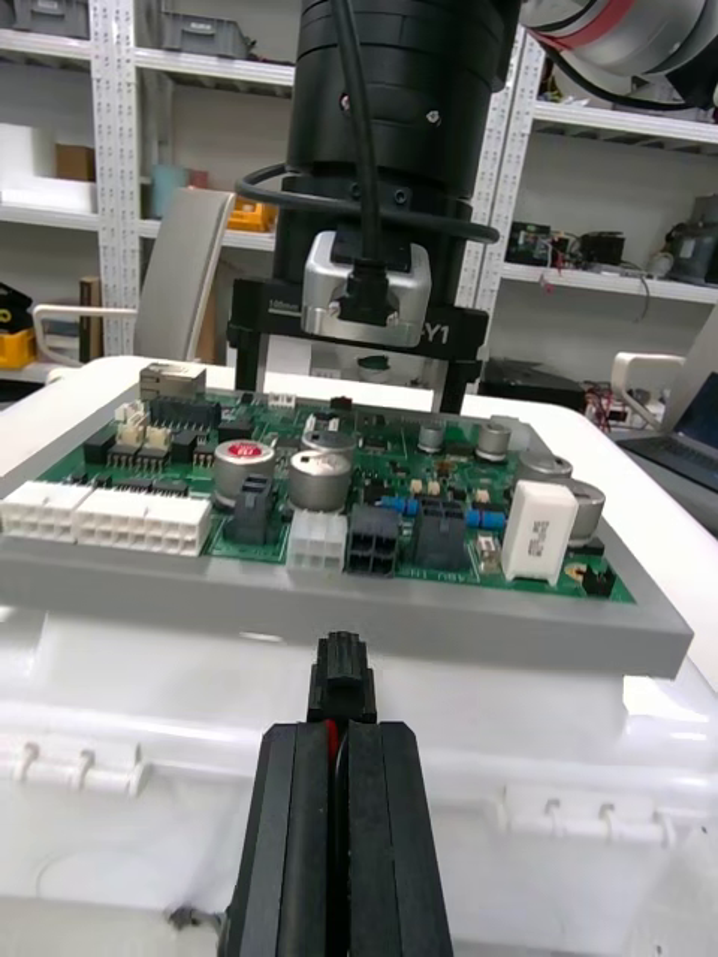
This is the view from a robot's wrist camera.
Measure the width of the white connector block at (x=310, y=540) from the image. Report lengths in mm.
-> 15 mm
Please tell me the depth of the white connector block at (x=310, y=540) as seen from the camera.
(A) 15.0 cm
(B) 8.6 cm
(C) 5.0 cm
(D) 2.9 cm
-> A
